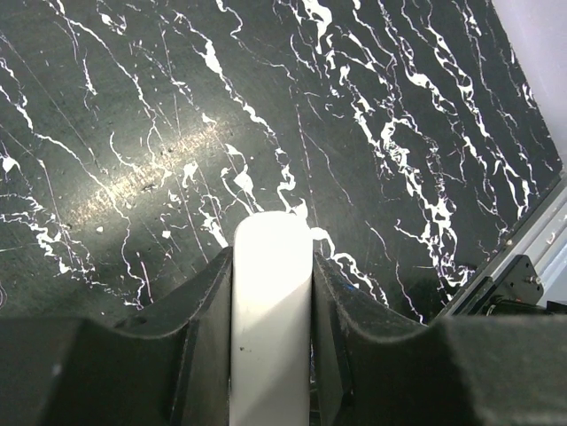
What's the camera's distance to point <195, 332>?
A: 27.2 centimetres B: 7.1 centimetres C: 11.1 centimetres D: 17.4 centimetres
B

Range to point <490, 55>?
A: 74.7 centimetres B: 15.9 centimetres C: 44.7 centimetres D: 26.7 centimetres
C

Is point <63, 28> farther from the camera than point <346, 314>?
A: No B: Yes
B

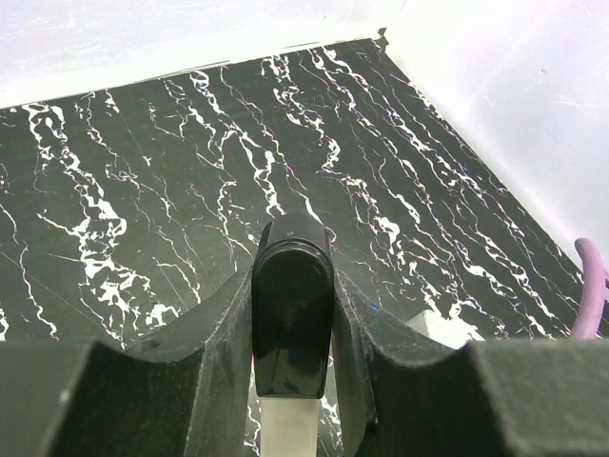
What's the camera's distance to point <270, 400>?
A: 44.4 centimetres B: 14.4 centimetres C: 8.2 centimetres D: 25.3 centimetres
B

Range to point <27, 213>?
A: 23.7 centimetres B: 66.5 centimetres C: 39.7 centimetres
C

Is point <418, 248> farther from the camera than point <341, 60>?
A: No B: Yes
A

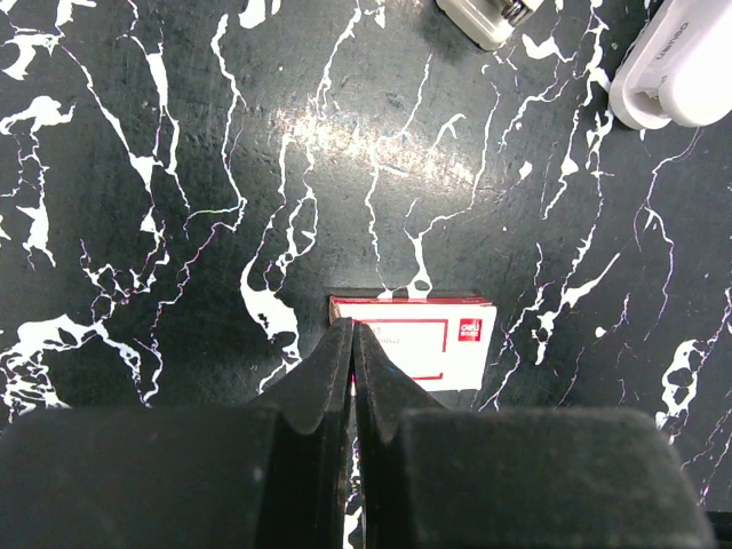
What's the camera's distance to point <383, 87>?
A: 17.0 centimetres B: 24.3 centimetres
A

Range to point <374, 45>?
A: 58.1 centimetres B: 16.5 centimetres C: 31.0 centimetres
B

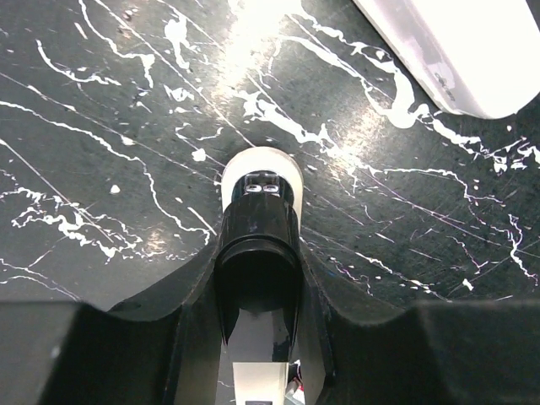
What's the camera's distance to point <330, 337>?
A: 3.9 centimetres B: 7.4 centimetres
B

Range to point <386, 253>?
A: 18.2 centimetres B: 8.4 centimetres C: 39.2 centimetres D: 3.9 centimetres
A

